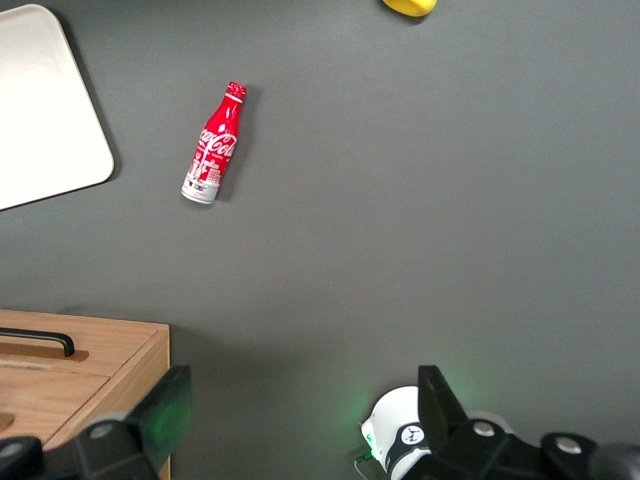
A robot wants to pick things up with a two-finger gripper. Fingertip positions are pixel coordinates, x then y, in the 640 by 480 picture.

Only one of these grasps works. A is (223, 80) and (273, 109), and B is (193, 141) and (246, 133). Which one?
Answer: B

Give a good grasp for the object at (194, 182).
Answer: [[197, 134], [239, 152]]

